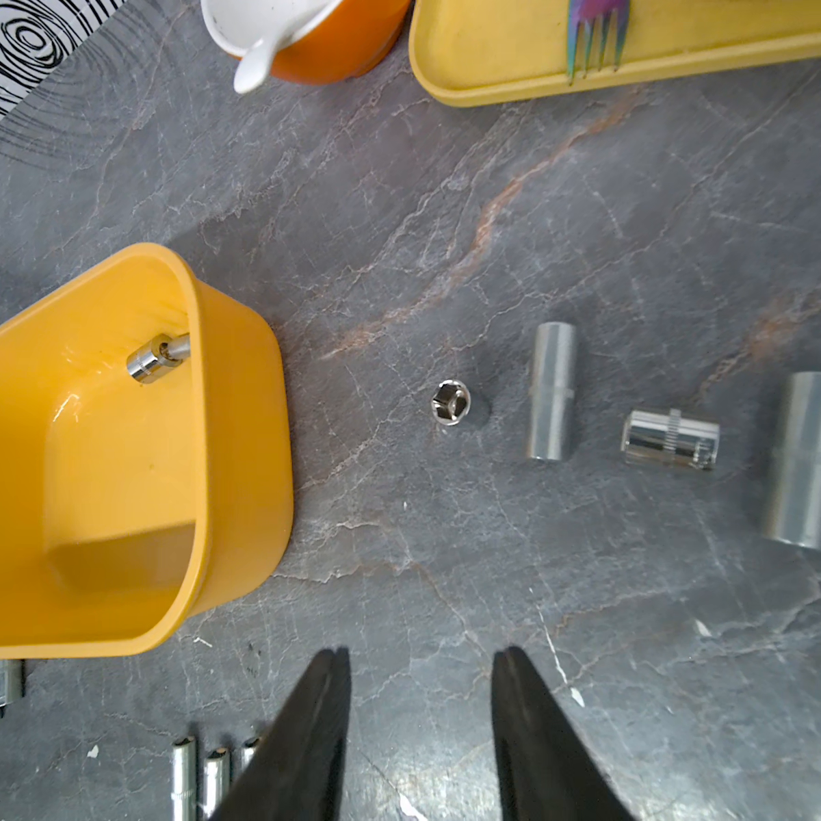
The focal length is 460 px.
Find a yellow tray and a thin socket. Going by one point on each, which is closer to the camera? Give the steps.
Yellow tray: at (484, 46), depth: about 21.0 cm
Thin socket: at (552, 388), depth: about 16.8 cm
Compare the depths: 16.8 < 21.0
Closer: thin socket
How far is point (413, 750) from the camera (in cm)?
19.1
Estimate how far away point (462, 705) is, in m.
0.18
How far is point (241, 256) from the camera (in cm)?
27.4
